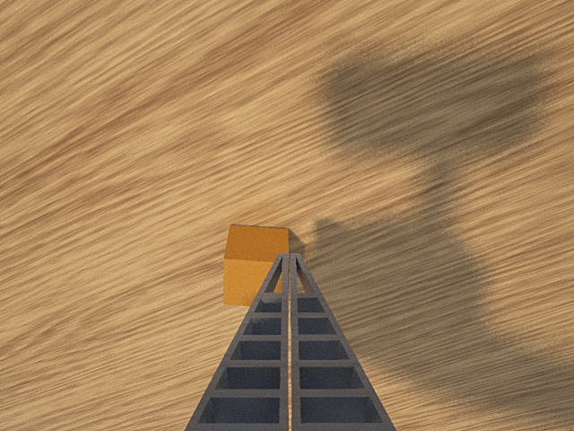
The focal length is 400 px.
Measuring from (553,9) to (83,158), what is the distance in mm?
168

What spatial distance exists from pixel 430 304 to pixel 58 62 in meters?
0.187

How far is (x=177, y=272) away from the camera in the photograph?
0.612 feet

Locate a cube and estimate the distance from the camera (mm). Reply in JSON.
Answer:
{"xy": [250, 261], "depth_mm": 153}

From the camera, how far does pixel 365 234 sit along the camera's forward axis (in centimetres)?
17.6

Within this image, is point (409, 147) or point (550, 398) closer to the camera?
point (409, 147)

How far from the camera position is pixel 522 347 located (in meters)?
0.220

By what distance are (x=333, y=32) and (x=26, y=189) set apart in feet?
0.432

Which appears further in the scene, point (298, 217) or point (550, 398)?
point (550, 398)

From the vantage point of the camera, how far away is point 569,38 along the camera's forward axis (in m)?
0.131

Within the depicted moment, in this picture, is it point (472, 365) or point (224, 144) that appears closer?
point (224, 144)

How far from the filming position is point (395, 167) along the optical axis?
0.516ft

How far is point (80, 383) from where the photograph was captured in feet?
0.769

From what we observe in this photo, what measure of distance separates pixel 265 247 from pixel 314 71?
68 millimetres

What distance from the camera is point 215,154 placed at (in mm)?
153

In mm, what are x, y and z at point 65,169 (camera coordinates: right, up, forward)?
(-85, 18, 156)

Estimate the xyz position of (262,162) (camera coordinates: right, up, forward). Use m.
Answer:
(-0.009, 0.020, 0.155)

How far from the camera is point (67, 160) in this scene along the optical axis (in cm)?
15.4
